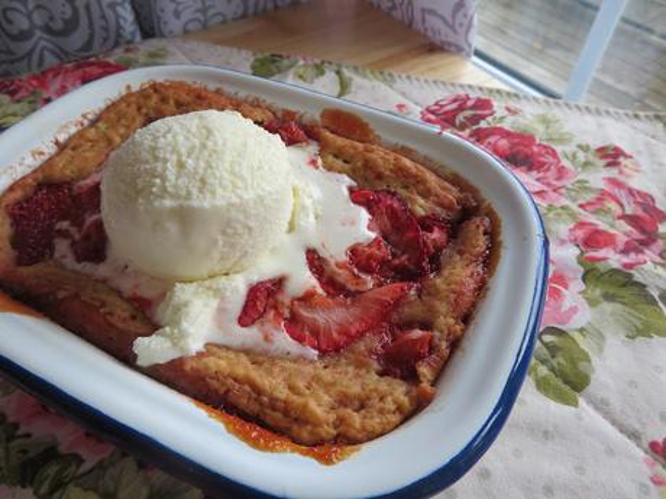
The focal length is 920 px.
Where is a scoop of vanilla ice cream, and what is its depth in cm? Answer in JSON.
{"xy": [197, 195], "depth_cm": 25.0}
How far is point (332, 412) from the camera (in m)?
0.23
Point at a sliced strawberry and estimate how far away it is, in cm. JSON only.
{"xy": [342, 316], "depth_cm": 24.9}
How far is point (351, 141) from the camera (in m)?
0.29
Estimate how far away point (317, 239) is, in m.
0.27
